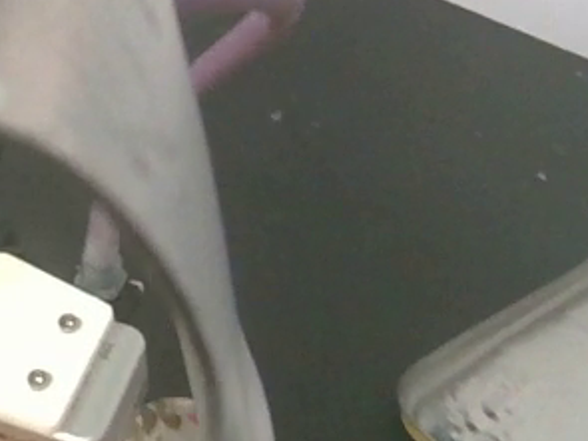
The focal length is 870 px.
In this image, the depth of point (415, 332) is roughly 42.4 centimetres.
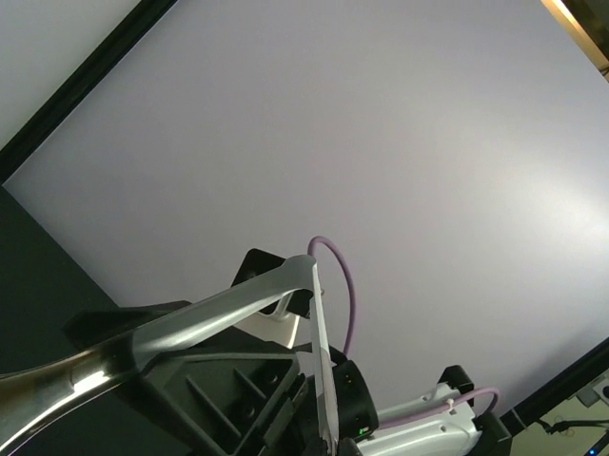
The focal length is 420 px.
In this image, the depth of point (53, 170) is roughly 81.7 centimetres.
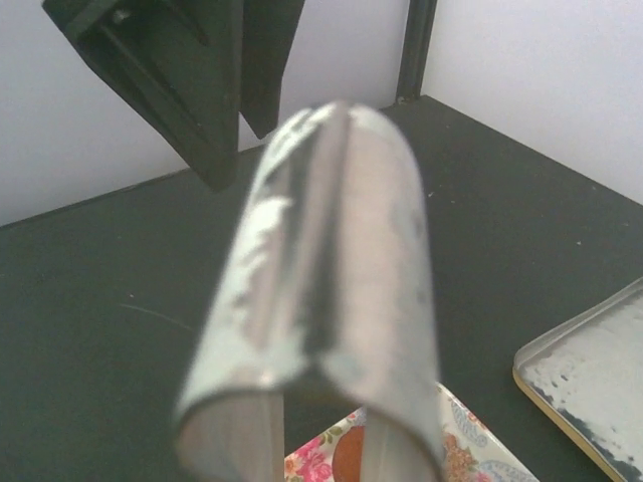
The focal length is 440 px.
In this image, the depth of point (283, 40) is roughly 21.0 centimetres.
